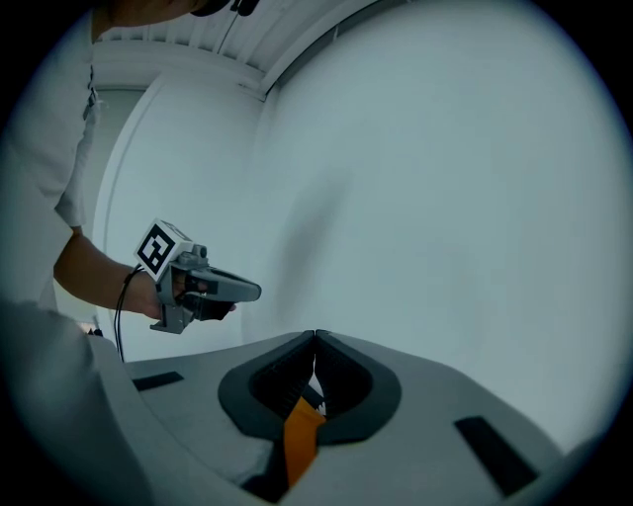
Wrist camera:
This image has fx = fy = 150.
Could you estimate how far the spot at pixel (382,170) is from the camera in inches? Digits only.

13.8

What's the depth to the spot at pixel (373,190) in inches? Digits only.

14.6

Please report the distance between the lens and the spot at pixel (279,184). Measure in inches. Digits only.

28.3

